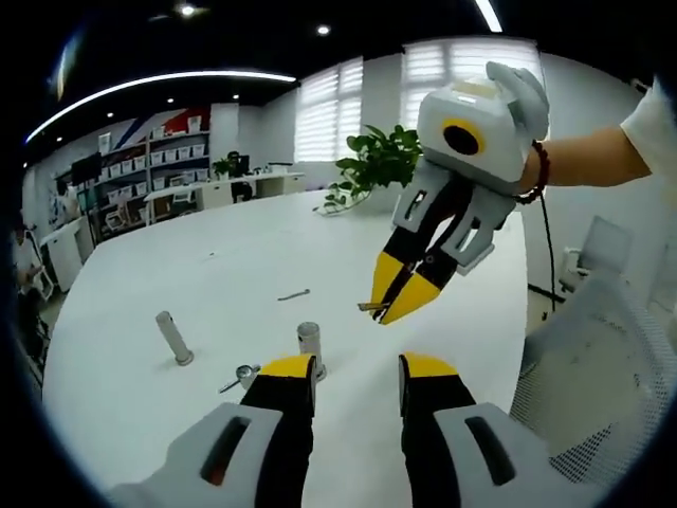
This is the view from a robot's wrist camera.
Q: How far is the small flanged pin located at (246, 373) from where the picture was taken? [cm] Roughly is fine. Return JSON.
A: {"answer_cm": 13}
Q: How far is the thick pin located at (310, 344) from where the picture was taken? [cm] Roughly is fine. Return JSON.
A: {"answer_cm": 18}
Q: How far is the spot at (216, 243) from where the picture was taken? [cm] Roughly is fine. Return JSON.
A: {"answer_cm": 51}
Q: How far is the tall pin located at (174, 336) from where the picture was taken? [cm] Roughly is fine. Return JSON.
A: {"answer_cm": 17}
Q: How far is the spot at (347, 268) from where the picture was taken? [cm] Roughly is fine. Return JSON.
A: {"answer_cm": 43}
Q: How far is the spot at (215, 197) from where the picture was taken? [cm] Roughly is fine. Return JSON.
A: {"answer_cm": 241}
